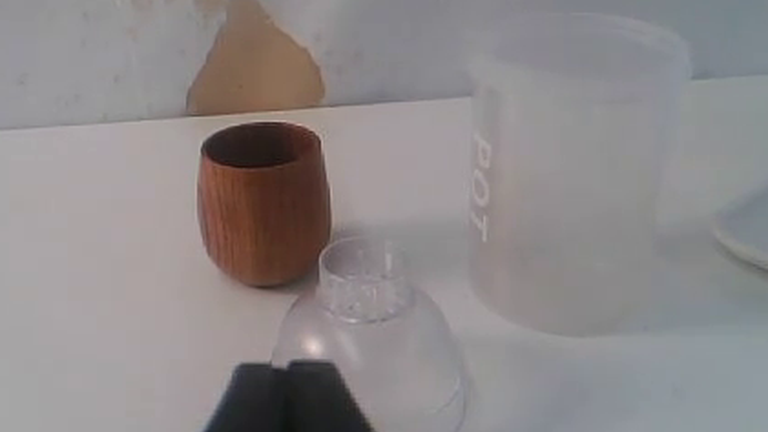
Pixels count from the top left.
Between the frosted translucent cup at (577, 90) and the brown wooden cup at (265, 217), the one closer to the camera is the frosted translucent cup.
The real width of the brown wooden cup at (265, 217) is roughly 2.9 inches.
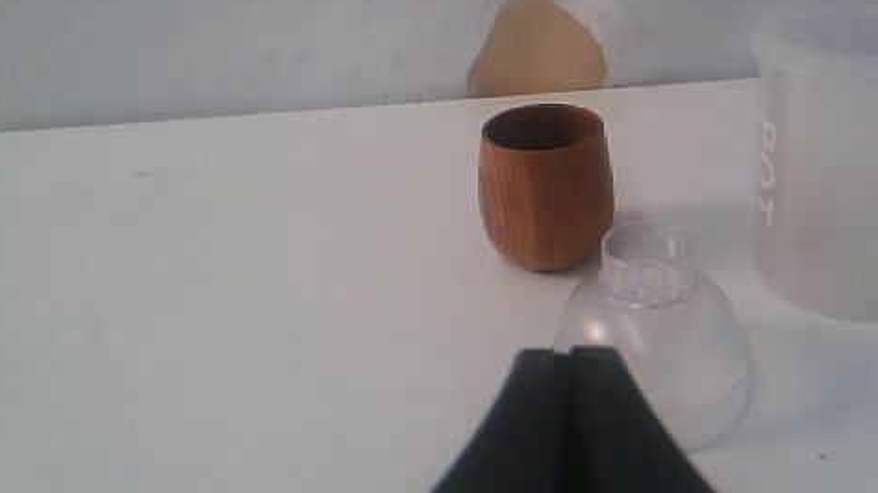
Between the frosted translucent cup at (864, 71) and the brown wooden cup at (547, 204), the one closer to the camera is the frosted translucent cup.
